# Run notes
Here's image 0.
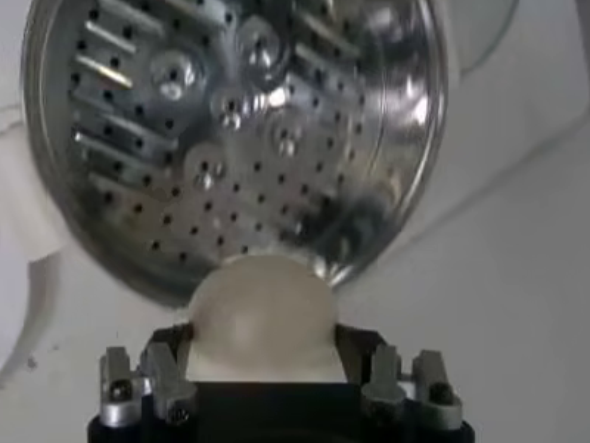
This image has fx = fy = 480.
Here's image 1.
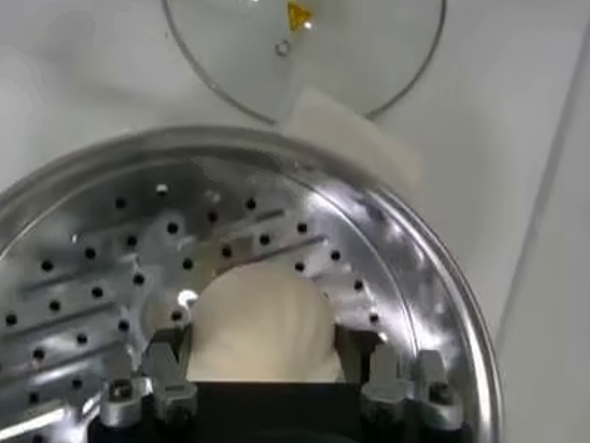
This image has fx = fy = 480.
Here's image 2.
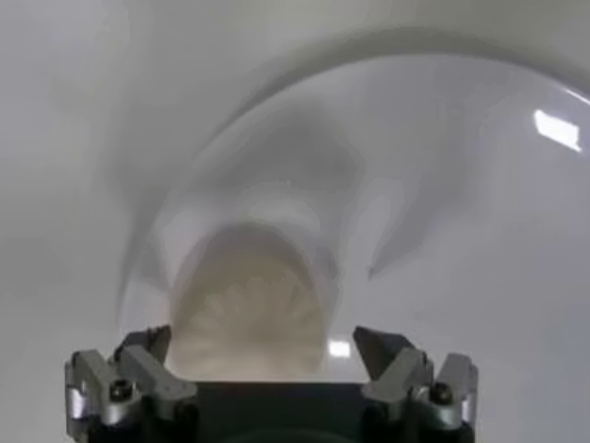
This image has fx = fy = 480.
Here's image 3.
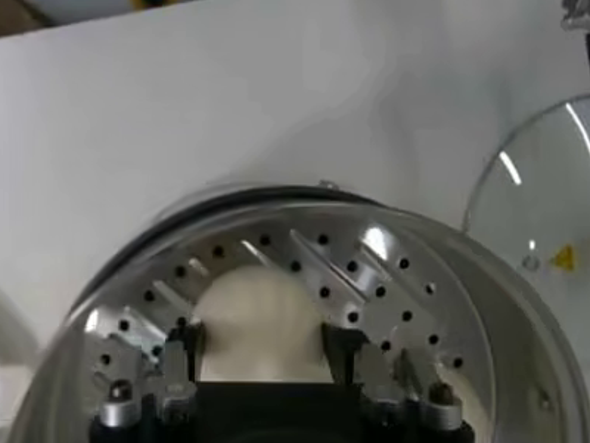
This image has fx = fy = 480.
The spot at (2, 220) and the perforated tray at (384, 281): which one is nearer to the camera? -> the perforated tray at (384, 281)
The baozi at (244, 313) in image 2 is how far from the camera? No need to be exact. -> 23 centimeters
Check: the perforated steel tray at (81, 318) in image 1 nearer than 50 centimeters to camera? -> yes
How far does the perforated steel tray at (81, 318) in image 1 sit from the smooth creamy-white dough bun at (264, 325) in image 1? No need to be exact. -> 11 centimeters
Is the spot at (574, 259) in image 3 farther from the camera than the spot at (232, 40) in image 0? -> yes
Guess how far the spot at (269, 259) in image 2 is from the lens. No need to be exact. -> 25 centimeters
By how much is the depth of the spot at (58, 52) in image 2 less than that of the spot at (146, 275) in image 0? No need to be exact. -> 10 centimeters
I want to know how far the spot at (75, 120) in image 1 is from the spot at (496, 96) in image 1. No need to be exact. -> 42 centimeters
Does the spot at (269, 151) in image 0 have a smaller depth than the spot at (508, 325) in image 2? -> no
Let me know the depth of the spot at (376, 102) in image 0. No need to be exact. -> 42 centimeters
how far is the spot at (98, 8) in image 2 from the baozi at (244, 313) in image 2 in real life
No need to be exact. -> 19 centimeters
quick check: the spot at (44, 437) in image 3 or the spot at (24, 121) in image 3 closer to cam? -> the spot at (44, 437) in image 3
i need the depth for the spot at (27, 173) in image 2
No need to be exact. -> 26 centimeters
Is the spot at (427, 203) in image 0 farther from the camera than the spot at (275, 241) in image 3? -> yes
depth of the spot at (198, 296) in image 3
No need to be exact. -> 28 centimeters
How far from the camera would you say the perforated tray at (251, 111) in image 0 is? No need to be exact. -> 39 centimeters
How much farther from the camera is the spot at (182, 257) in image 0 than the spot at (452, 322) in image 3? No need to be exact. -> 8 centimeters
